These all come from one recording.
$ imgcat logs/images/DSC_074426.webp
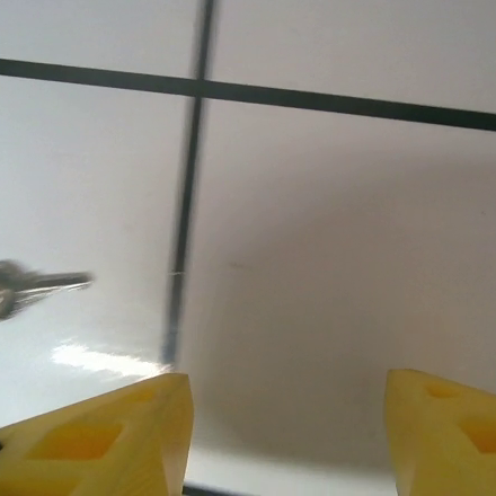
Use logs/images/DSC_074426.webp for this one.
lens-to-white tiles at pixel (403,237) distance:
0.102 m
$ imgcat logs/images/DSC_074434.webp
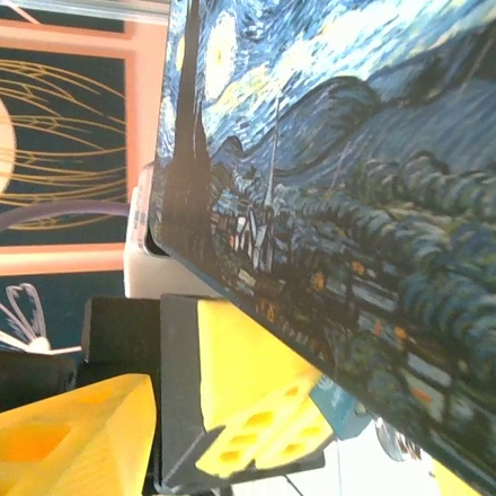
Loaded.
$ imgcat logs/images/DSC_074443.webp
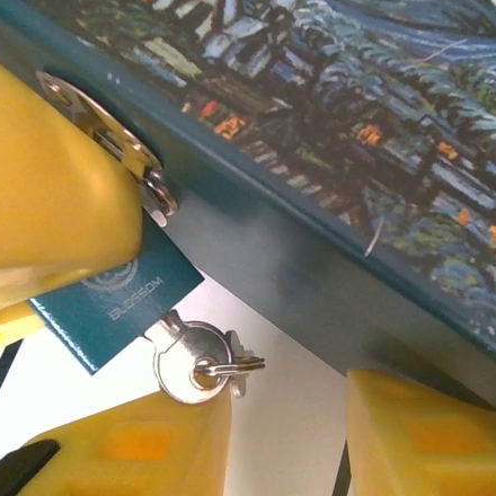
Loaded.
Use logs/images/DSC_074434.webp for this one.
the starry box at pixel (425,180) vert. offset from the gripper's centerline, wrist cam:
0.052 m up
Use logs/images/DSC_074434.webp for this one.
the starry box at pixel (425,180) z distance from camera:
0.059 m
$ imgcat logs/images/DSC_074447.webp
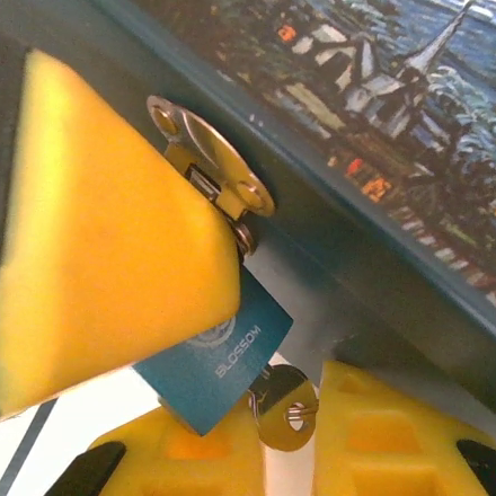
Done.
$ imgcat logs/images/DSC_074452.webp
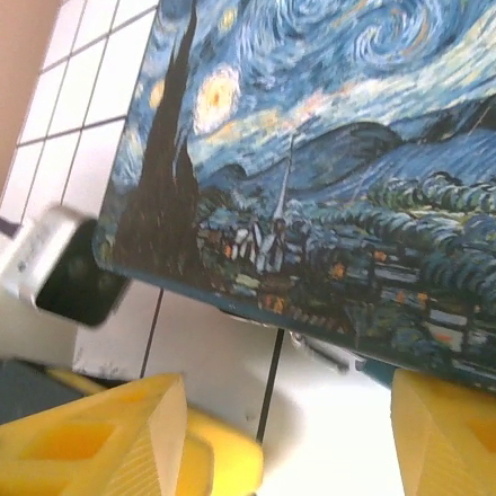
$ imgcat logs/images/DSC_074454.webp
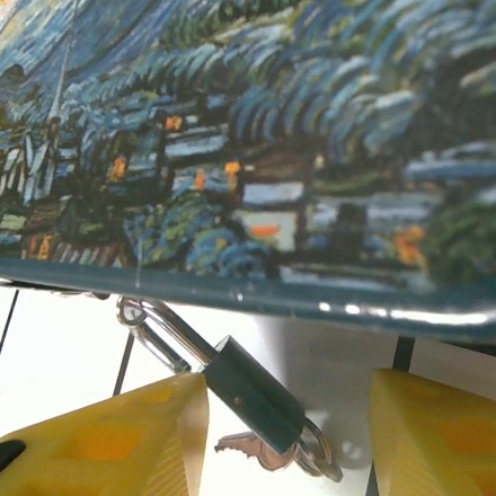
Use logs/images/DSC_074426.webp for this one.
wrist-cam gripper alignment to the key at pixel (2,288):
0.073 m left and 0.008 m up
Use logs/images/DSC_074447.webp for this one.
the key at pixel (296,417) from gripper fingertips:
0.020 m
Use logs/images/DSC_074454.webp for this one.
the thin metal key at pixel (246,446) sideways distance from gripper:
0.011 m left
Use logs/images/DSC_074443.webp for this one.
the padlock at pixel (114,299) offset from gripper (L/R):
0.028 m left
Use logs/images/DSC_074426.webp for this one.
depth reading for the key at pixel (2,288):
0.113 m
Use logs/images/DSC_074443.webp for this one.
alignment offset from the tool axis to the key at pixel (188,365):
0.017 m left and 0.018 m up
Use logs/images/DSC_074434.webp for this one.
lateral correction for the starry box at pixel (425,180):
right
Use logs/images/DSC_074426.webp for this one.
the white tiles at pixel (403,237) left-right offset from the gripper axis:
0.026 m right
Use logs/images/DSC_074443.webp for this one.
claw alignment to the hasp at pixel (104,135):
0.030 m left and 0.054 m up
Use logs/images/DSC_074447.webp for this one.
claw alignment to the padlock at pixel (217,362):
0.011 m left and 0.023 m up
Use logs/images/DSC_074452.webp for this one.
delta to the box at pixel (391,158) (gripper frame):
0.021 m right, 0.045 m up and 0.020 m forward
